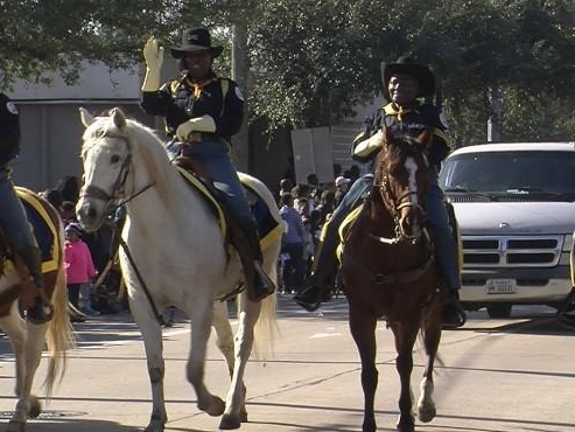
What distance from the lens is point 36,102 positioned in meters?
40.0

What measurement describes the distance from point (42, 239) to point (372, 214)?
304 centimetres

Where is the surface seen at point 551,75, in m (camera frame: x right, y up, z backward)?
(7.27, 3.88, -42.81)

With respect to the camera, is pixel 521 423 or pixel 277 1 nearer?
pixel 521 423

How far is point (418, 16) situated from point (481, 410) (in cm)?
2920

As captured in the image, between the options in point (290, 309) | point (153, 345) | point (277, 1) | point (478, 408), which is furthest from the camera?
point (277, 1)

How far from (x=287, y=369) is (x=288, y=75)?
25.2 m

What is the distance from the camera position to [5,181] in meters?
12.0

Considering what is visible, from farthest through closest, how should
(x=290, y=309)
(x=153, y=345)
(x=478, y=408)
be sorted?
(x=290, y=309) → (x=478, y=408) → (x=153, y=345)

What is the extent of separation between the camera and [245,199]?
11840 mm

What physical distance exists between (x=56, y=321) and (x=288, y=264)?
16206mm

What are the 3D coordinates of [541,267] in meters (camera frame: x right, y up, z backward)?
(3.37, -0.69, -20.57)

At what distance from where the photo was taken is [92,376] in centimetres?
1565

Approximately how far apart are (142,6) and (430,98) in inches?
576

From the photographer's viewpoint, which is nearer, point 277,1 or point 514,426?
point 514,426

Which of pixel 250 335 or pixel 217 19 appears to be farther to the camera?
pixel 217 19

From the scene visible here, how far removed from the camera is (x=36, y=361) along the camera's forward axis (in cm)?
1213

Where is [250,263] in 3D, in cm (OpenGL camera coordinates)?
(-28, -35, -1154)

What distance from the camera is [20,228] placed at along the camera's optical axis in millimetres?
11723

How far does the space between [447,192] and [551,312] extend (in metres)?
3.50

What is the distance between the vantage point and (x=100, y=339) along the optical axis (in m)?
20.5

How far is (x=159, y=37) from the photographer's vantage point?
2884 cm

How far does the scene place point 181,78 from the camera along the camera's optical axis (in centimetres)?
1206
